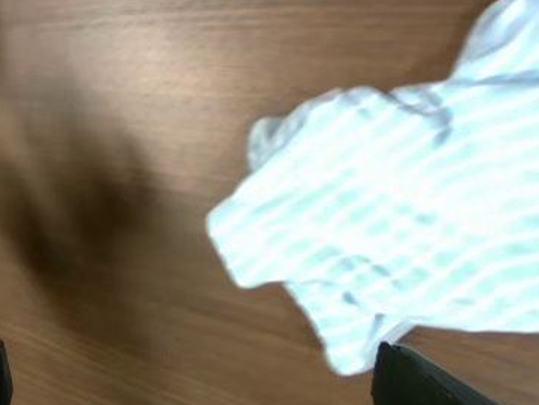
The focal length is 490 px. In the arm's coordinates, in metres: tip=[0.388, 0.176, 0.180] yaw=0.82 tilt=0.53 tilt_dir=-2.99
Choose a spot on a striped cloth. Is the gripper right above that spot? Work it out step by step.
Striped cloth: pixel (462, 203)
Spot straight below the gripper: (336, 228)
Gap right in the image: about 0.054 m
Gap up in the image: about 0.014 m
Image right, in the arm's axes = (cos(yaw), sin(yaw)) = (cos(0.82), sin(0.82)) = (0.682, 0.731)
Image up, in the arm's axes = (-sin(yaw), cos(yaw)) = (-0.731, 0.682)
Move = gap right * image right + gap up * image up = 0.054 * (0.682, 0.731) + 0.014 * (-0.731, 0.682) = (0.027, 0.049) m
Target = tip + move = (0.388, 0.176) + (0.027, 0.049) = (0.415, 0.225) m
Length of the move = sqrt(0.027^2 + 0.049^2) = 0.056 m
Lined up (within 0.02 m)? 0.056 >= 0.02, so no
